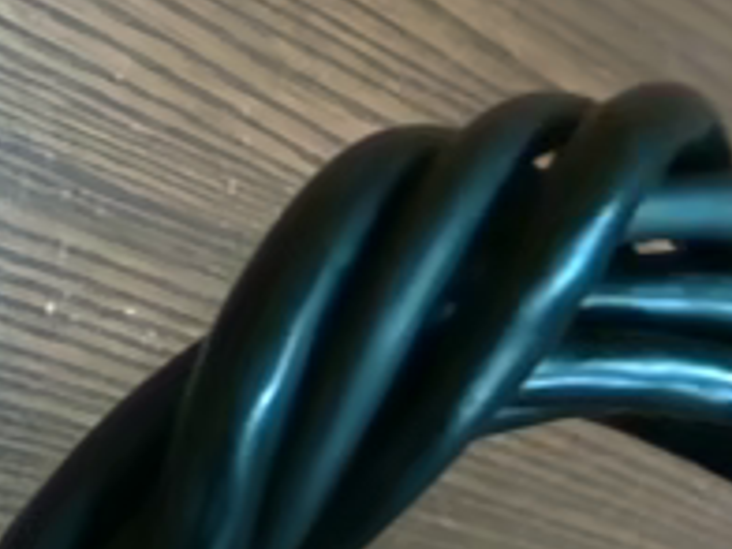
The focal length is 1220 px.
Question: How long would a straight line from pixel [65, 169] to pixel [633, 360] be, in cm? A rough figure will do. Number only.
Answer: 14

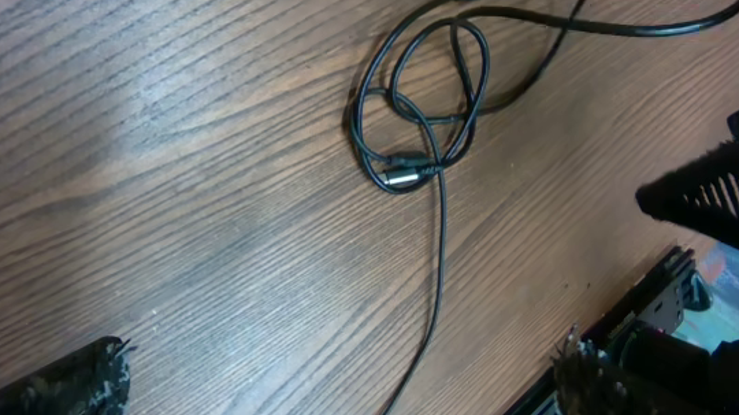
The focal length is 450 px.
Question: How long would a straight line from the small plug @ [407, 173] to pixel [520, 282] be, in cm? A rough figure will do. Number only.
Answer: 17

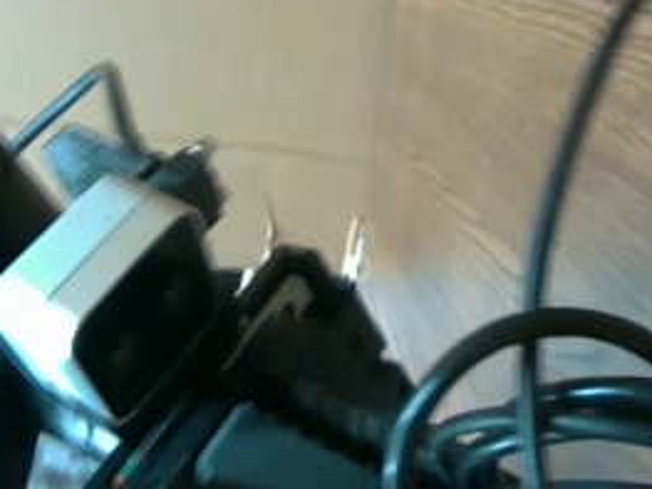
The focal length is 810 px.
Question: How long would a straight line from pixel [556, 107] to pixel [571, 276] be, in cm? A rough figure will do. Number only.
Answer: 10

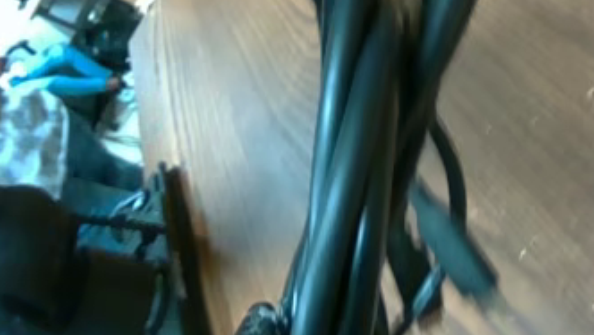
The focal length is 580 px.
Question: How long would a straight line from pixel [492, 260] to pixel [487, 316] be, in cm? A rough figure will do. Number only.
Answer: 2

